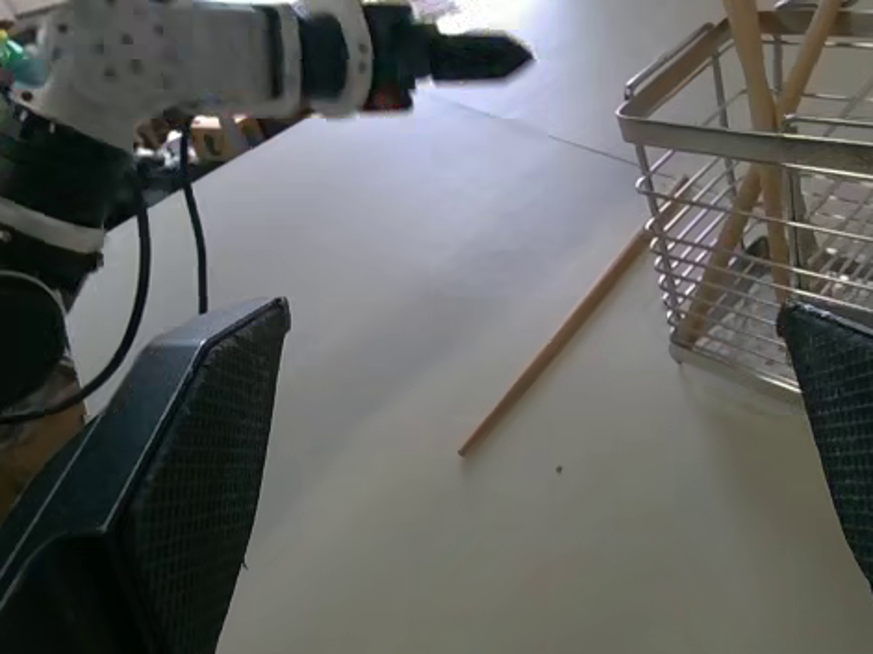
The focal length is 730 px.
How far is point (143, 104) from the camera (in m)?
0.321
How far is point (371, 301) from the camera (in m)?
0.477
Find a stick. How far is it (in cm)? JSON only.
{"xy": [531, 373], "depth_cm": 37.7}
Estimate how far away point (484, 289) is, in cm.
44.5
